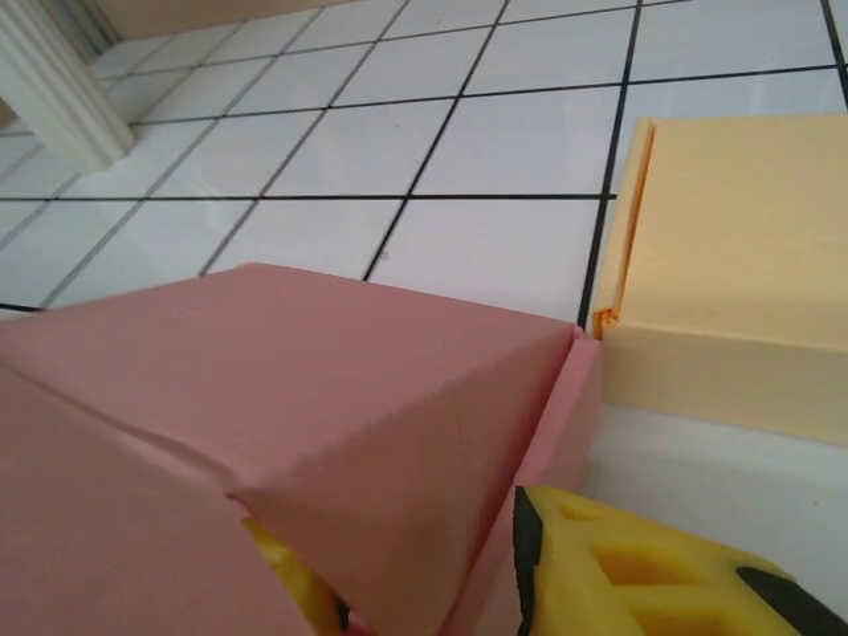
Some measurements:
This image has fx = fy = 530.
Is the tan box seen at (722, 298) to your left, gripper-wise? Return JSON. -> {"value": false}
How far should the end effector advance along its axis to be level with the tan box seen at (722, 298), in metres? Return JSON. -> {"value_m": 0.061}
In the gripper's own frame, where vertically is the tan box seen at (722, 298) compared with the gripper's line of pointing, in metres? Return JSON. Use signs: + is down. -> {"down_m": -0.016}
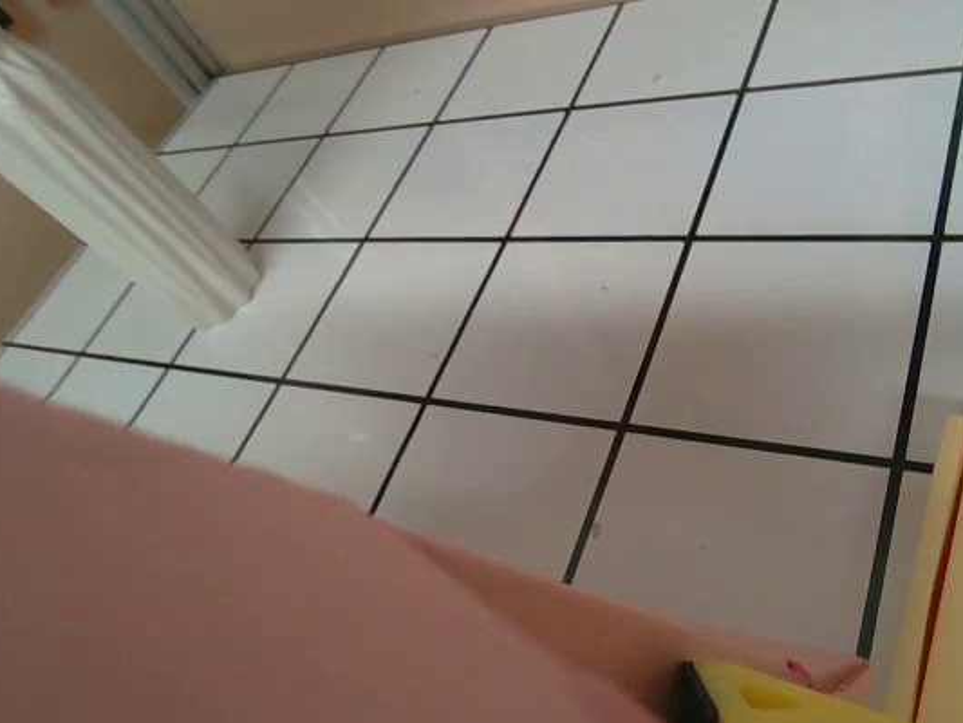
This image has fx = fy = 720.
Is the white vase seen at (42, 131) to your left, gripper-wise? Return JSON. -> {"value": true}
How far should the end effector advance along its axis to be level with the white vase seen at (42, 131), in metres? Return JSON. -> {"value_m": 0.286}
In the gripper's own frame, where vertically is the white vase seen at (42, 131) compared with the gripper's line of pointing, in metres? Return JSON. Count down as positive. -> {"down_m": -0.055}
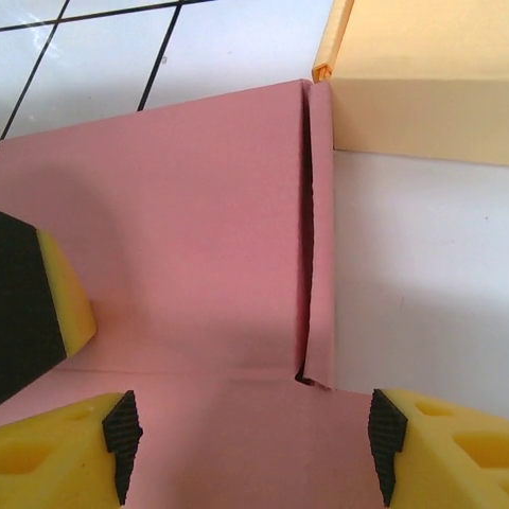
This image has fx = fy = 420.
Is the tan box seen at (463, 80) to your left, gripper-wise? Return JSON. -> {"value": false}
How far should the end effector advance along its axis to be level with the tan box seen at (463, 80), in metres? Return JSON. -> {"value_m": 0.065}
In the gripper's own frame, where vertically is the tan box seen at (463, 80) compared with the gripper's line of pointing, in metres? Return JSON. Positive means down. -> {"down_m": -0.065}
